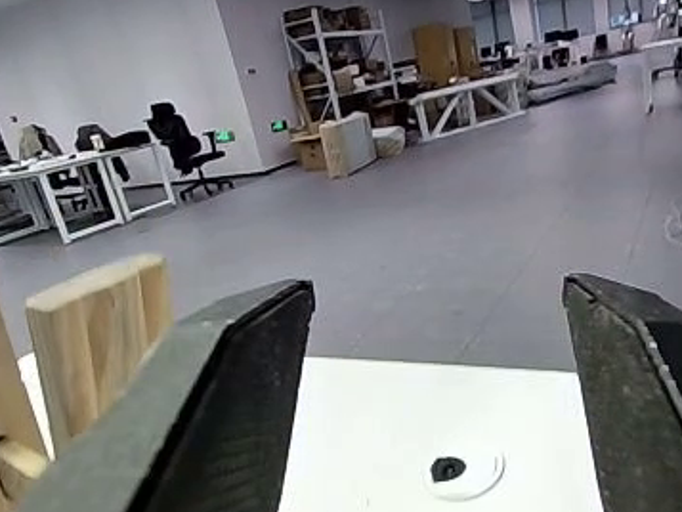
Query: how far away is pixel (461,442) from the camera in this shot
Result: About 43.7 cm.
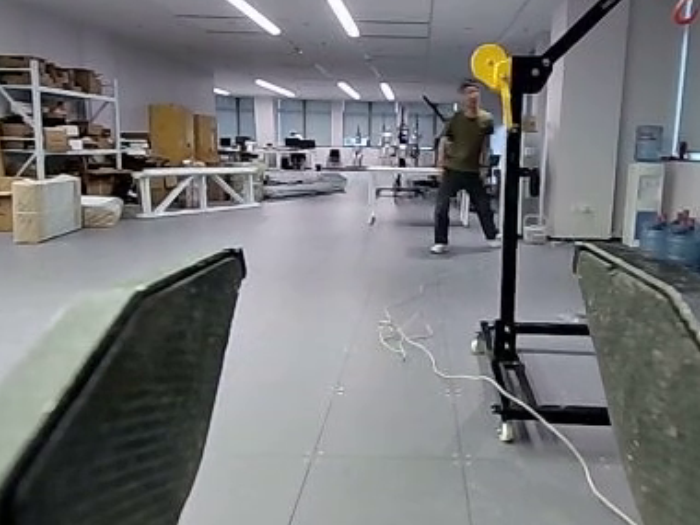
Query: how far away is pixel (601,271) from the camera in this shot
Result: About 8.6 cm.
